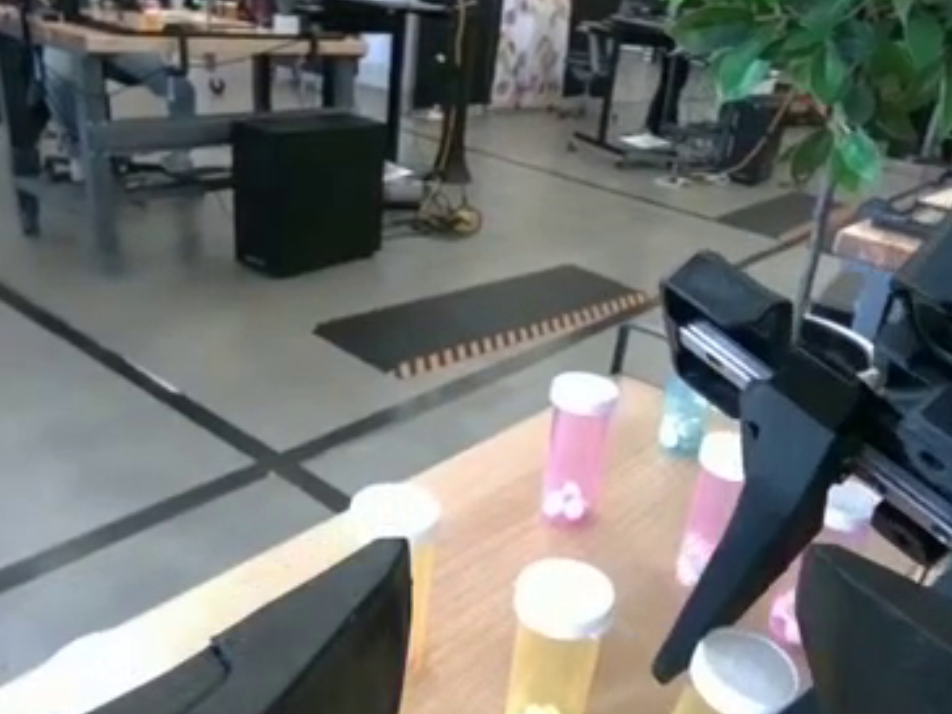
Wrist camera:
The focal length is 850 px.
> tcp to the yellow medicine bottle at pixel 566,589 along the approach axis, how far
10.4 cm
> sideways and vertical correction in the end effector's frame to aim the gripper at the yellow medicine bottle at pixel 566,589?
left by 0.5 cm; down by 6.1 cm
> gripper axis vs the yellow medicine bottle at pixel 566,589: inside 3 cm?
no
